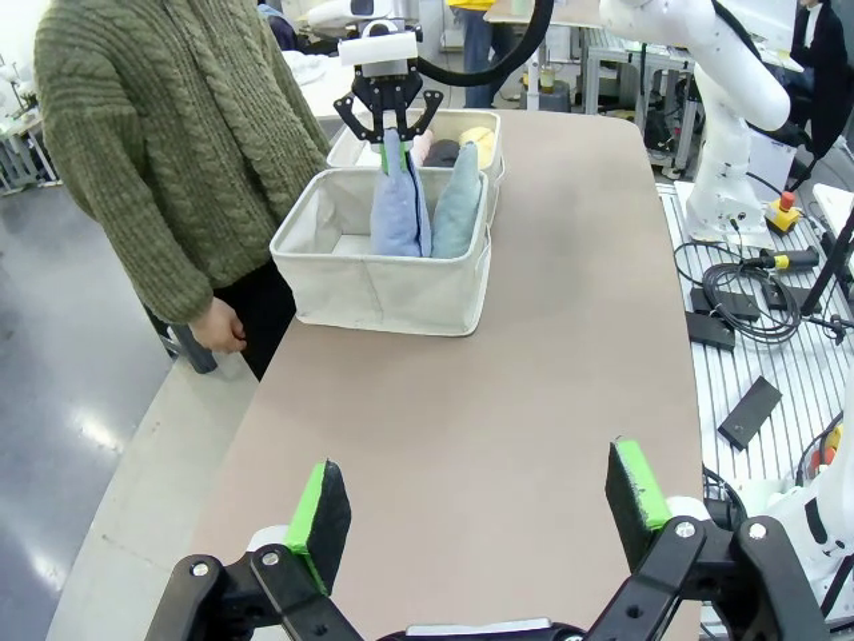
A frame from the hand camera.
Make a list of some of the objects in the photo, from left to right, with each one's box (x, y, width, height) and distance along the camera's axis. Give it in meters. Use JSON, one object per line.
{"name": "white fabric storage basket", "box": [271, 168, 220, 169], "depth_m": 0.777}
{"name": "white fabric storage basket", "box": [327, 110, 177, 114], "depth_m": 0.852}
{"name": "pink cloth", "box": [411, 130, 23, 37], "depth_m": 0.905}
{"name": "dark gray cloth", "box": [424, 139, 36, 29], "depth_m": 0.876}
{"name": "light teal folded cloth", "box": [431, 143, 51, 116], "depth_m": 0.647}
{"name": "yellow cloth", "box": [458, 127, 37, 43], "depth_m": 0.882}

